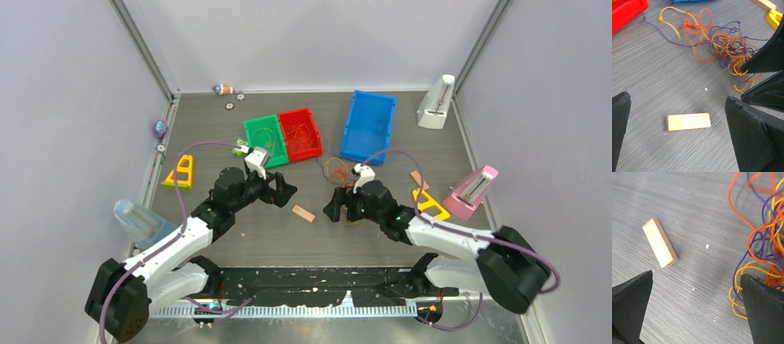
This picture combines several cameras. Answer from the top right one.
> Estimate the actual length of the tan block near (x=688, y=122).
~7.6cm
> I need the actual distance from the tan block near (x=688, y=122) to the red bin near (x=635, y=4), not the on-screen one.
~22.4cm
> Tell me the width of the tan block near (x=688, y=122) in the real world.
~2.5cm
